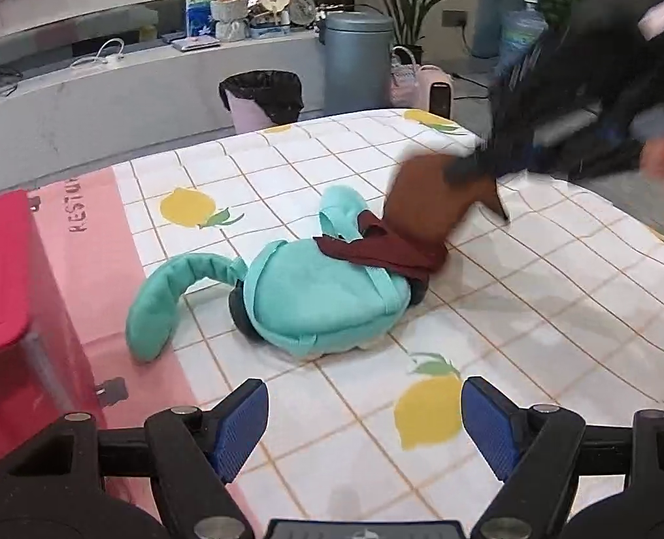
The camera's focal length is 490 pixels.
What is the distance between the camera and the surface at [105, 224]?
38.2 centimeters.
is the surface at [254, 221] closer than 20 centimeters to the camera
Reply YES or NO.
NO.
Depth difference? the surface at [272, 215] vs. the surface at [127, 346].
13.9 centimeters.
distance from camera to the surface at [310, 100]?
175.0 centimeters.
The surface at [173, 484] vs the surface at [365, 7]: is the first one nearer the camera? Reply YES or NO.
YES.
